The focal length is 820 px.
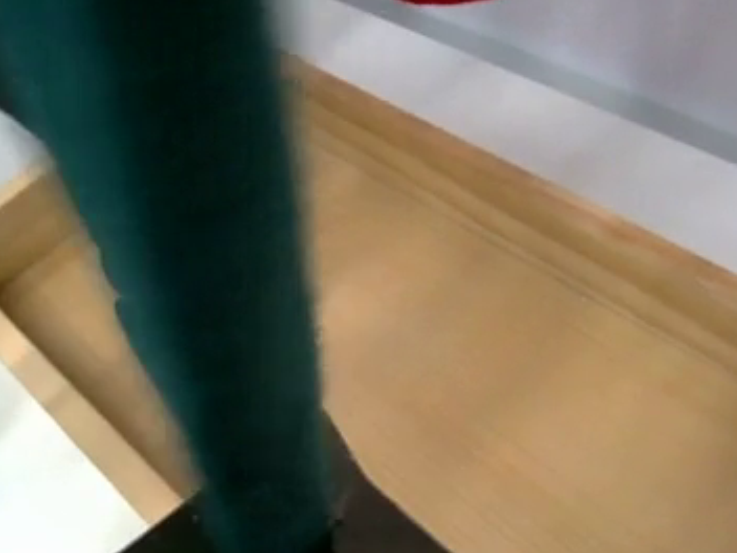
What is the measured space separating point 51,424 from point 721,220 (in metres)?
0.36

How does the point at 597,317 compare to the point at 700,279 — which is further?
the point at 597,317

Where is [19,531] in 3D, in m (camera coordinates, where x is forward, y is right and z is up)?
(0.375, -0.167, -0.122)

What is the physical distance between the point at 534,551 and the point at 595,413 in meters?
0.07

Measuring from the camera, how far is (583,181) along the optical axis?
0.46 meters

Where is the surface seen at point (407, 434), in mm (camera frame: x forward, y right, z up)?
(374, 17, -72)

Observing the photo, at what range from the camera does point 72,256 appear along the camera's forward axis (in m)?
0.48

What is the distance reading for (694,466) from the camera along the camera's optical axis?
344 mm

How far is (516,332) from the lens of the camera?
39.9 centimetres

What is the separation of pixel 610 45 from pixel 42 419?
0.39 meters

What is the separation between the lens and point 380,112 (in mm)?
444

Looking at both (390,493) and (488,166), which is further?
(488,166)

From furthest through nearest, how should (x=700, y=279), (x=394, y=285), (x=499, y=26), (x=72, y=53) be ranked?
(x=499, y=26), (x=394, y=285), (x=700, y=279), (x=72, y=53)

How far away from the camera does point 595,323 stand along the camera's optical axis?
0.40m

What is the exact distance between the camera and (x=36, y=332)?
1.467ft

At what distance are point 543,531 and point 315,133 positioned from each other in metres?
0.27

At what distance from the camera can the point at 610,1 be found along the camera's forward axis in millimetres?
483

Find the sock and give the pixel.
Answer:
[149, 168]
